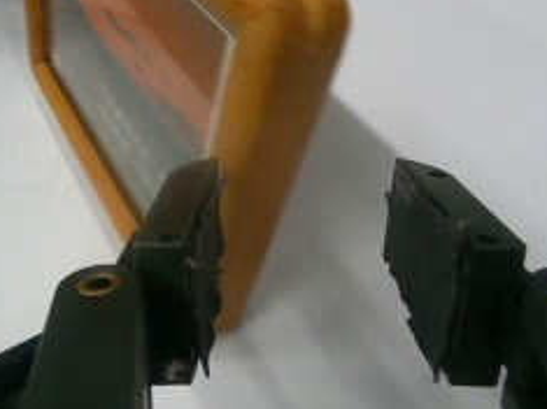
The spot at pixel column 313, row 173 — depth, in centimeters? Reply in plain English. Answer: The spot at pixel column 313, row 173 sits about 20.6cm away.
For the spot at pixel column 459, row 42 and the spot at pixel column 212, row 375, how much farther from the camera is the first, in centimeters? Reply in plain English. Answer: By about 6.6cm.
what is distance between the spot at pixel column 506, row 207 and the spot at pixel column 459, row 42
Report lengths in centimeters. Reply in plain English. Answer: roughly 9.0cm
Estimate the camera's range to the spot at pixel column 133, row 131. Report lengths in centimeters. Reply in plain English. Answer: About 16.9cm.
